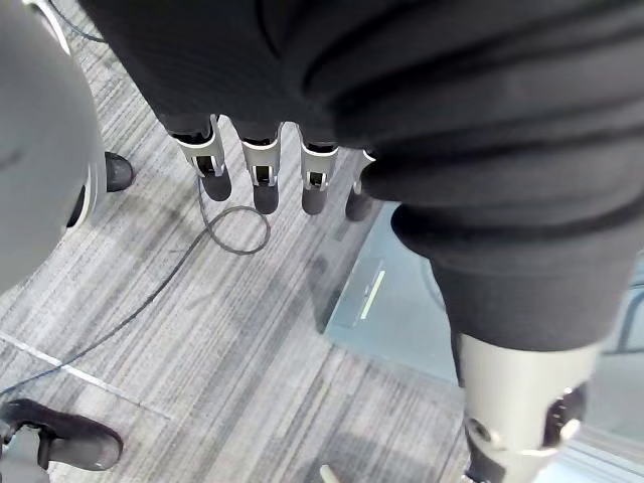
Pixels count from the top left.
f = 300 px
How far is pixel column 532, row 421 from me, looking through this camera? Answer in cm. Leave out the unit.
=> 8.0
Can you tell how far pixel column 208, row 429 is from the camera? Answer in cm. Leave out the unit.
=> 55.9
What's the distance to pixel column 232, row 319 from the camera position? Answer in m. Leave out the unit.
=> 0.585
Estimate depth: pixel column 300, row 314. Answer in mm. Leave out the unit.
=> 634
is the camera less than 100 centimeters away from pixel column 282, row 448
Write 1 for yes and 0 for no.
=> 1
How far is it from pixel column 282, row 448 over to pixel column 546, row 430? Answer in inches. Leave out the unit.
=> 25.3
